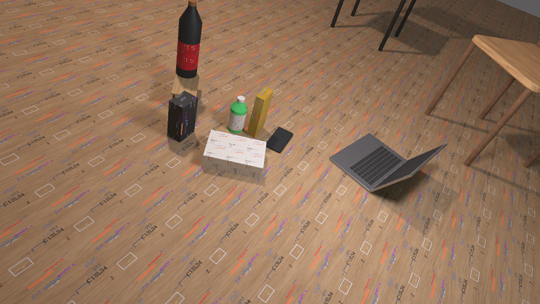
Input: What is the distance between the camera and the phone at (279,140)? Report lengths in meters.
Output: ~1.50 m
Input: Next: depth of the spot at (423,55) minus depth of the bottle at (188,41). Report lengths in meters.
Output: ~1.18 m
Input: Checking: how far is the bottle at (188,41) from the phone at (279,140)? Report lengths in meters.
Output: ~0.53 m
